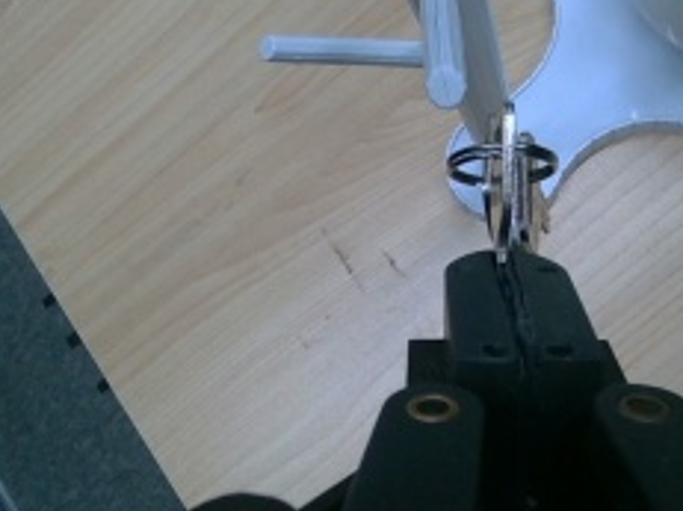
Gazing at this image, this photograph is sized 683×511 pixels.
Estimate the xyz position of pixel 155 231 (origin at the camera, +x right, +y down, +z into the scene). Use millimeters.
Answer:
(-103, -13, 383)

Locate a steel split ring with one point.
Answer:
[504,172]

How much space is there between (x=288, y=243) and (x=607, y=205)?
0.168m

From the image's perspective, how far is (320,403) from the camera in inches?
13.30

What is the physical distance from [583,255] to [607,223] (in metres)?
0.020

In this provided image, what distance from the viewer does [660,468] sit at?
5.9cm

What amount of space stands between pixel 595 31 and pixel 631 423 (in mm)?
284

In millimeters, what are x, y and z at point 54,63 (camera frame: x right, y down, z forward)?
(-172, -117, 422)

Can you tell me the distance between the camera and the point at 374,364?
0.331 meters

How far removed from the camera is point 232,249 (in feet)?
1.201

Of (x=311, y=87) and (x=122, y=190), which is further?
(x=122, y=190)

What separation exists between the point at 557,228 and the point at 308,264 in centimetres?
13.2

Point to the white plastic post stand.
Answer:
[459, 16]

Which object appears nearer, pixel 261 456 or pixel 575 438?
pixel 575 438

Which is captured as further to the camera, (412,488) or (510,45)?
(510,45)

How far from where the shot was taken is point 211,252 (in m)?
0.370

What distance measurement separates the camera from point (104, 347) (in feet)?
1.260

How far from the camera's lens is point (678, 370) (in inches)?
11.09

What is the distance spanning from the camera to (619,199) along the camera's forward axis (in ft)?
0.989
